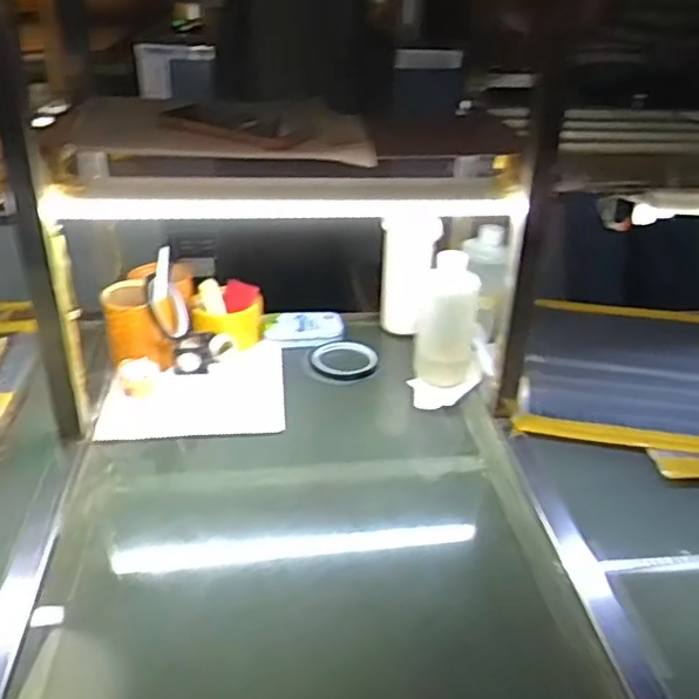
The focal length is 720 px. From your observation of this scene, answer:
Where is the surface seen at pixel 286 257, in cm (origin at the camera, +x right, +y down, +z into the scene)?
(-18.2, -26.7, 210.1)

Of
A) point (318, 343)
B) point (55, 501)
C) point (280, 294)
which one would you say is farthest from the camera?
point (280, 294)

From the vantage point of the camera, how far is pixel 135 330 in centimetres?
91.7

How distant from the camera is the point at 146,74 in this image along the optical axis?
5.663ft

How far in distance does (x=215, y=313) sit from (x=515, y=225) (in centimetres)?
45.2

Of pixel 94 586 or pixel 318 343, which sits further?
pixel 318 343

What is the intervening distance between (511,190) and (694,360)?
1.513 ft

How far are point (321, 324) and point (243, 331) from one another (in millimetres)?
121

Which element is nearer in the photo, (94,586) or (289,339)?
(94,586)

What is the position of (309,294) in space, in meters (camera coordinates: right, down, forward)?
(-0.117, -0.157, 2.091)

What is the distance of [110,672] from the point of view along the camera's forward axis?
56.7cm

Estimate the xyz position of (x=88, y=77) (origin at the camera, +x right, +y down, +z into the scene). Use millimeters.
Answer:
(-333, -347, 925)

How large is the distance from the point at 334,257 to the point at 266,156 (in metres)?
1.185

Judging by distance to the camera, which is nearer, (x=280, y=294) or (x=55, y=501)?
(x=55, y=501)

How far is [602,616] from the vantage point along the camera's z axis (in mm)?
618

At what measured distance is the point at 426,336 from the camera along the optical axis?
0.948m

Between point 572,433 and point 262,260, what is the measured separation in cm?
145.5

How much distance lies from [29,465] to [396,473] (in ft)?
1.308

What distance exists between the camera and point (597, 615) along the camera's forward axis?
0.620m

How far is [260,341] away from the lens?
1017mm

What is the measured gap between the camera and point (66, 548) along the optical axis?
68.5 cm

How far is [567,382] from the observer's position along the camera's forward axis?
103.1 cm

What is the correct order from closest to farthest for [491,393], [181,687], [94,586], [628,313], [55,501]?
[181,687]
[94,586]
[55,501]
[491,393]
[628,313]
